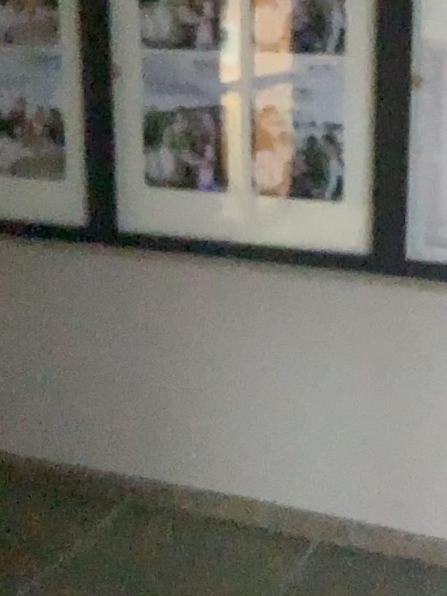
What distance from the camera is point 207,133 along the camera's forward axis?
10.3 feet

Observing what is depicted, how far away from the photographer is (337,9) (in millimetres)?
2849

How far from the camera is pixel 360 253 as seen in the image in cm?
300

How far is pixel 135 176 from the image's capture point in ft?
10.7

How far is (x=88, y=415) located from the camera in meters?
3.62

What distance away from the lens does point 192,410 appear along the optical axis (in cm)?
343

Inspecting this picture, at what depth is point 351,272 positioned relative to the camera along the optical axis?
3047 millimetres

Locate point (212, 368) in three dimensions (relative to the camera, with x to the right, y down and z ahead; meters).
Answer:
(-0.03, 0.22, 3.36)

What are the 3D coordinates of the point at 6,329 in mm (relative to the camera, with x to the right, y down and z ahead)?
(-749, 105, 3680)

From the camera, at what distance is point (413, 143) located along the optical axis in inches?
112

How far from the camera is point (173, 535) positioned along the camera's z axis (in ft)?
10.8

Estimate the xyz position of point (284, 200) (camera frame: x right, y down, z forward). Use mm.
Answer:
(181, -292, 3078)
